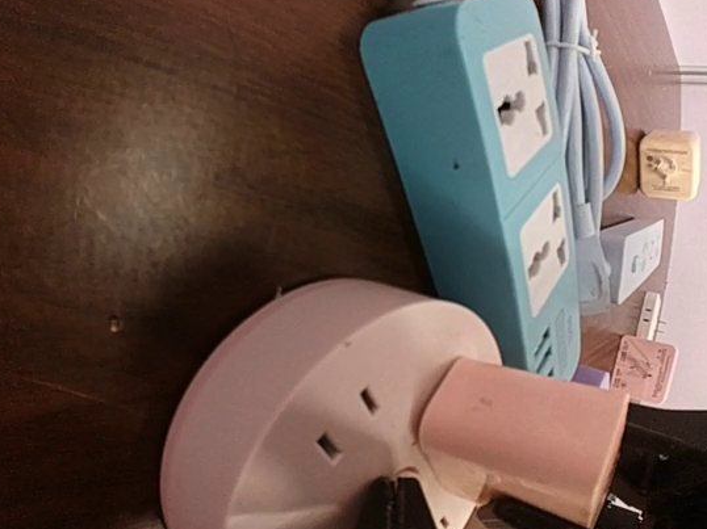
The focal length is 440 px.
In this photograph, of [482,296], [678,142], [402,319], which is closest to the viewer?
[402,319]

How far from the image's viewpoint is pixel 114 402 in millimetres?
79

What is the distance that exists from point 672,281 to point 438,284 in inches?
28.82

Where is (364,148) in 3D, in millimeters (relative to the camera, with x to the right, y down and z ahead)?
(3, -31, 115)

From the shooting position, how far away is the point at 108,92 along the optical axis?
7.0 cm

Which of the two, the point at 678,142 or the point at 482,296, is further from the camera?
the point at 678,142

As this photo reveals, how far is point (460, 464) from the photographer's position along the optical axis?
8.9cm

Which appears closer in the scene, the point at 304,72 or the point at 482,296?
the point at 304,72

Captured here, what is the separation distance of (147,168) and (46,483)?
6.7 centimetres

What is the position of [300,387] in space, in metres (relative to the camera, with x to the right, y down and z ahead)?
(-0.009, 0.021, 0.073)

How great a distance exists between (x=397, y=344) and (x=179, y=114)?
0.064 meters

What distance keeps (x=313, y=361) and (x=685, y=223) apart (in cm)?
81.7

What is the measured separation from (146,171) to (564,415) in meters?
0.096

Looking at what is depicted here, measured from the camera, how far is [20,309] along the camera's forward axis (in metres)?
0.064

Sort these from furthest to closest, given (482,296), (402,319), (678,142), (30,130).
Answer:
(678,142)
(482,296)
(402,319)
(30,130)

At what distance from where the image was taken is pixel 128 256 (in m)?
0.078

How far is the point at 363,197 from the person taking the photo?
117 millimetres

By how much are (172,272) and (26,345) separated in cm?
3.3

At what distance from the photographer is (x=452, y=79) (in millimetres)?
94

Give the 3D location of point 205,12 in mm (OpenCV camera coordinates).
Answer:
(-32, -52, 79)

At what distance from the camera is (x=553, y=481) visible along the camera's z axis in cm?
7.4

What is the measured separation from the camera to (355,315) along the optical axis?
85mm

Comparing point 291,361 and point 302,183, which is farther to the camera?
point 302,183
